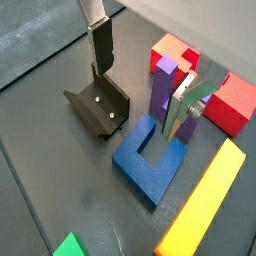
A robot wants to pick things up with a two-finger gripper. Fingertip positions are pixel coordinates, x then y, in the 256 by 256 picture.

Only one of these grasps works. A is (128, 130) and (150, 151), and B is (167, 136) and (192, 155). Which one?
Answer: A

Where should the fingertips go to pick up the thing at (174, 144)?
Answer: [[131, 210], [149, 152]]

